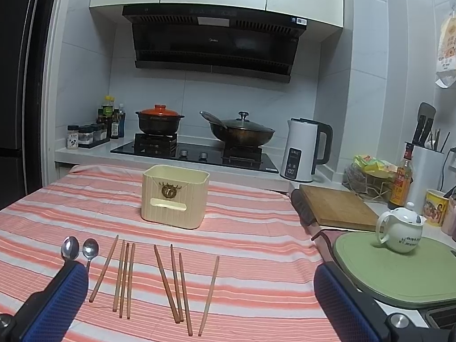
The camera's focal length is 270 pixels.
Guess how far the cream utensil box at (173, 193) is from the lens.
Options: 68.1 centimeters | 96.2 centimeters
68.1 centimeters
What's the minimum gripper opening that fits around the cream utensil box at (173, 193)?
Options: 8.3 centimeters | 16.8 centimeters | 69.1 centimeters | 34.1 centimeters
16.8 centimeters
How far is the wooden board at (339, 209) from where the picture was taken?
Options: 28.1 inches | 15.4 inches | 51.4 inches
28.1 inches
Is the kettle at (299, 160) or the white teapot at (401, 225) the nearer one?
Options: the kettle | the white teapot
the white teapot
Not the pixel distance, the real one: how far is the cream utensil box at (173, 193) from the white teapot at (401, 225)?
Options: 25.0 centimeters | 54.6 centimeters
54.6 centimeters
